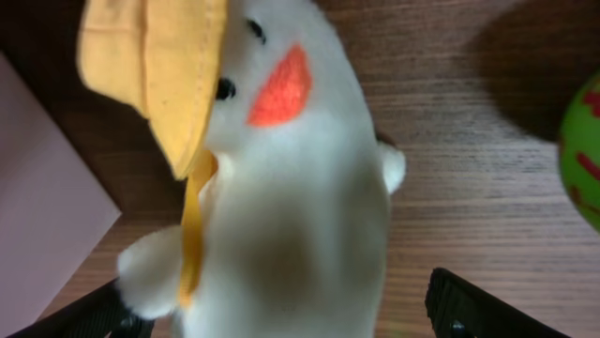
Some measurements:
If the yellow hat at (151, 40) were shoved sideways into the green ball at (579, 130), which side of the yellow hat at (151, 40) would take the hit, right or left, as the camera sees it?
Right
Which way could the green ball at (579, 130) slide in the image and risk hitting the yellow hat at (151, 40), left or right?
Left
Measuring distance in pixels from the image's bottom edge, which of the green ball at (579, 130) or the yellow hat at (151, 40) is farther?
The yellow hat
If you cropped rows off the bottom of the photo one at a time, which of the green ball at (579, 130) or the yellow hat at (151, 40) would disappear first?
The green ball
